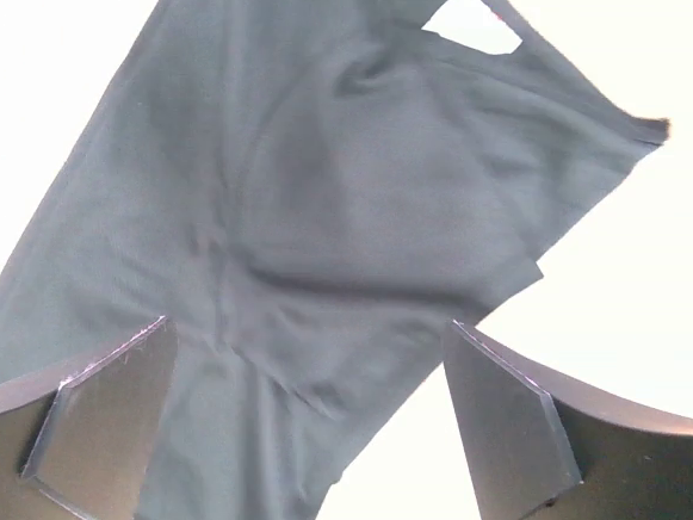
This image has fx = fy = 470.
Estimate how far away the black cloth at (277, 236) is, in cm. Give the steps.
Actual size ≈ 21.1 cm
Opposite edges: (110, 85), (428, 374)
Size in pixels = √((428 − 110)² + (374 − 85)²) = 430 px
Distance = focal length × actual size ÷ size in pixels = 470 × 21.1 ÷ 430 = 23.1 cm
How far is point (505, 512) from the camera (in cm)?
10.1
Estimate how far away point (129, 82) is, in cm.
21.0
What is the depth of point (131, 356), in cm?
11.7
